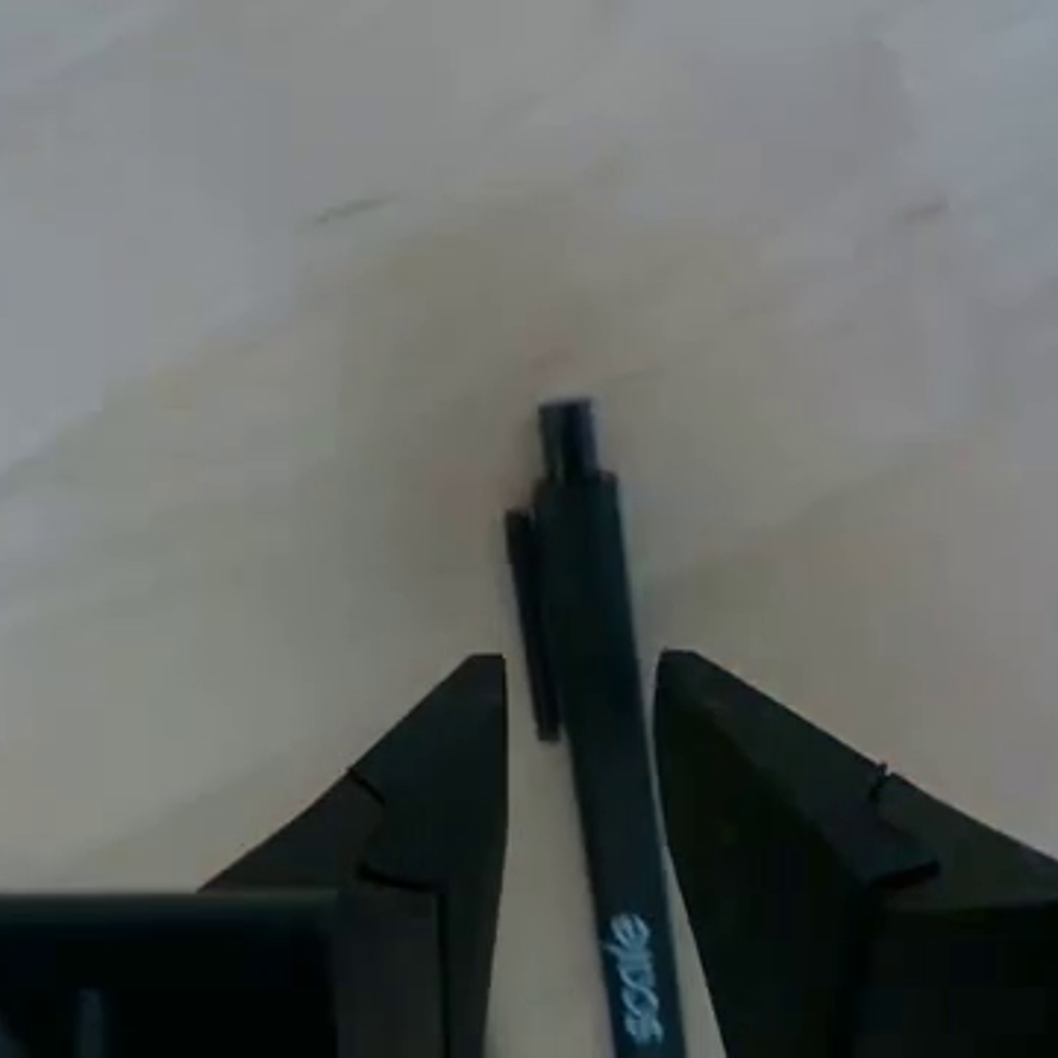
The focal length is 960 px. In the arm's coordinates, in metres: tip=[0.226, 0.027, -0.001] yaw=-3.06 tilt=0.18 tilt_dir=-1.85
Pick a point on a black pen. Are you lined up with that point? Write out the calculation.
Black pen: pixel (565, 504)
Going straight down, the gripper lands at: (566, 684)
Error right in the picture ~ -0.001 m
Error up in the picture ~ 0.022 m
Picture right, in the arm's axes = (cos(yaw), sin(yaw)) = (cos(-3.06), sin(-3.06)) = (-0.997, -0.082)
Picture up, in the arm's axes = (-sin(yaw), cos(yaw)) = (0.082, -0.997)
Move = error right * picture right + error up * picture up = -0.001 * (-0.997, -0.082) + 0.022 * (0.082, -0.997) = (0.003, -0.022) m
Target = tip + move = (0.226, 0.027) + (0.003, -0.022) = (0.229, 0.005) m
Distance to move = sqrt(0.003**2 + (-0.022)**2) = 0.022 m
Lined up (within 0.02 m)? 0.022 >= 0.02, so no
